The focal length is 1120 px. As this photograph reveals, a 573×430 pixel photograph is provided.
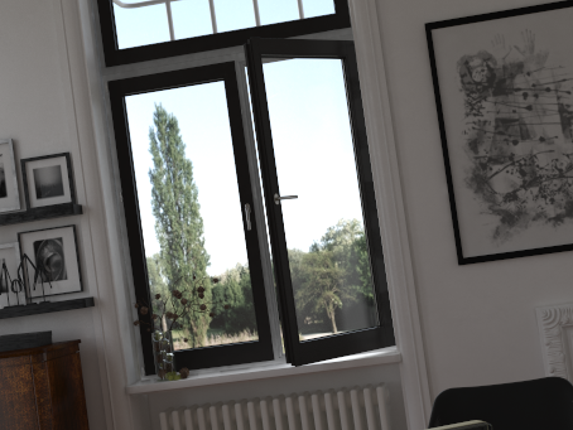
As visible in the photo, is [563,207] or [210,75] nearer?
[563,207]

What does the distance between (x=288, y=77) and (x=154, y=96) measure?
948 mm

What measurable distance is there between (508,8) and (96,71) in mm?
2390

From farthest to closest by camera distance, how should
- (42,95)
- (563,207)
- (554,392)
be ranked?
(42,95) → (563,207) → (554,392)

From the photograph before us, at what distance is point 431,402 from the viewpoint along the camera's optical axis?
6.03 m

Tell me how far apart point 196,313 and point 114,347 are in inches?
20.9

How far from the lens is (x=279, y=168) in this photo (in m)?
5.96

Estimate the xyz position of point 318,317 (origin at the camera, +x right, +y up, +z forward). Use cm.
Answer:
(17, -55, 601)

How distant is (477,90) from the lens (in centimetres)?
601

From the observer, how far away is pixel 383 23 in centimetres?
611

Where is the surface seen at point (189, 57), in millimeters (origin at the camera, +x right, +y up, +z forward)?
(-565, 923, 6552)

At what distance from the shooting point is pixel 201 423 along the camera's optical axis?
6342mm

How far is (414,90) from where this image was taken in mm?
6075

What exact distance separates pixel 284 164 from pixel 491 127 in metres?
1.13

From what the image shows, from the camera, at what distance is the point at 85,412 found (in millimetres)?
6208

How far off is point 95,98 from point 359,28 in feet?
5.14

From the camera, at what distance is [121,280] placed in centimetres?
644

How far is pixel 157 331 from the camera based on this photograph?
20.9ft

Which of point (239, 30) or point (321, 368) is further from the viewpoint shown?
point (239, 30)

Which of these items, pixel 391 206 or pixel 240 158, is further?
pixel 240 158

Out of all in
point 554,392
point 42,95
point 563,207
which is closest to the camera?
point 554,392

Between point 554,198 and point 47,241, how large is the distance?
282cm

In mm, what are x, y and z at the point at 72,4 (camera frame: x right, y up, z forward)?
(-1217, 1199, 6377)
